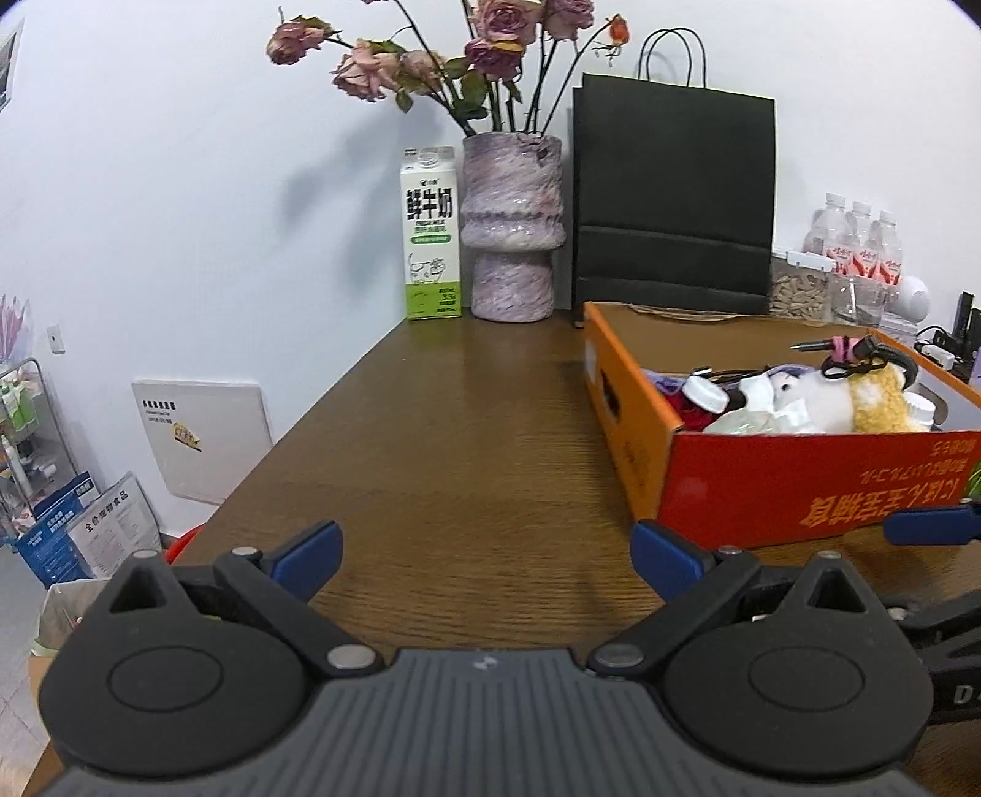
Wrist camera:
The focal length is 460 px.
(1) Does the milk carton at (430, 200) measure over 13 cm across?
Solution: no
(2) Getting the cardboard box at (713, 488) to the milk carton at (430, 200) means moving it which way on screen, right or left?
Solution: left
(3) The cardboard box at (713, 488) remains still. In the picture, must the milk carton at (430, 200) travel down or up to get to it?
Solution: down
